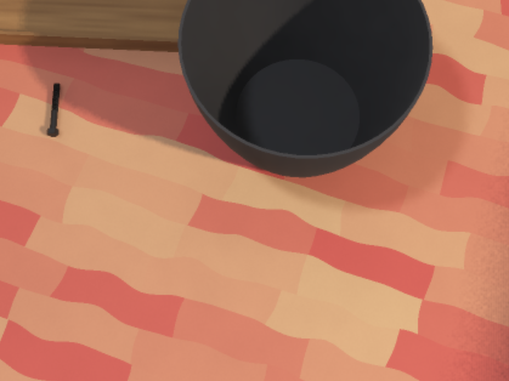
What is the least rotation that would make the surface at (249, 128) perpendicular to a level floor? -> approx. 90°
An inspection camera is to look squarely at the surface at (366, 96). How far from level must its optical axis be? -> approx. 20°
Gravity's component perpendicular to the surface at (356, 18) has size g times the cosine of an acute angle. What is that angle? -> approx. 76°
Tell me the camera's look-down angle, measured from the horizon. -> approx. 73°
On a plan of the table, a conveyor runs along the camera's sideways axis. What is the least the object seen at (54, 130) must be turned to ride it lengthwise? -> approx. 89°
